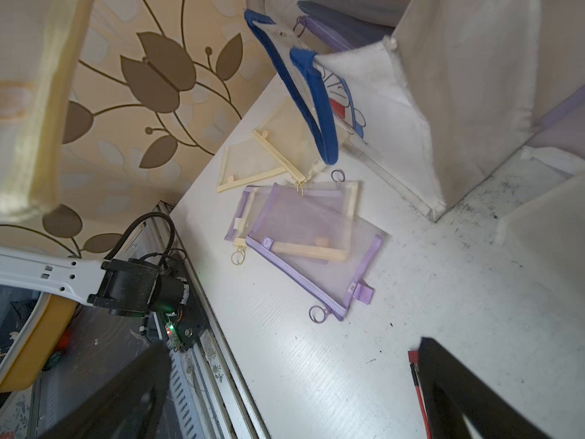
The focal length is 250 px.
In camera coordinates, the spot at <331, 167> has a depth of 42.9 cm.
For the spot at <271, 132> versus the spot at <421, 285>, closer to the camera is the spot at <421, 285>.
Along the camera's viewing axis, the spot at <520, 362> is 23.4 cm out.
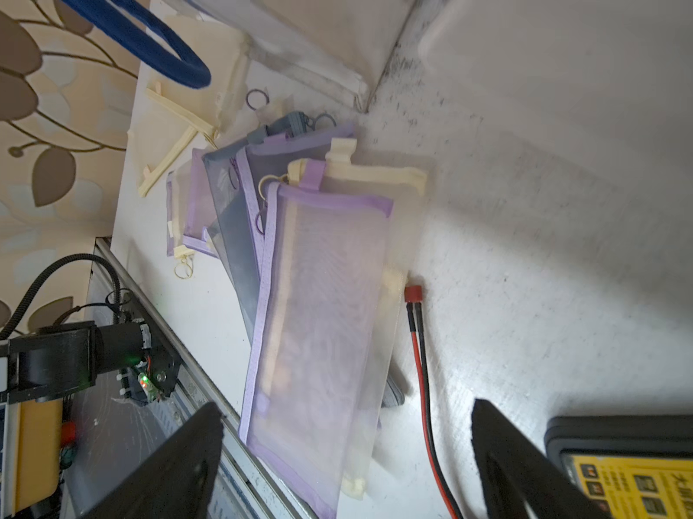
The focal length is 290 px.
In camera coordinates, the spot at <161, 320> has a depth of 46.4 cm.
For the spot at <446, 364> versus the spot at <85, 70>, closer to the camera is the spot at <446, 364>.
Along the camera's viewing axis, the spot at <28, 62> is 47.8 cm out.
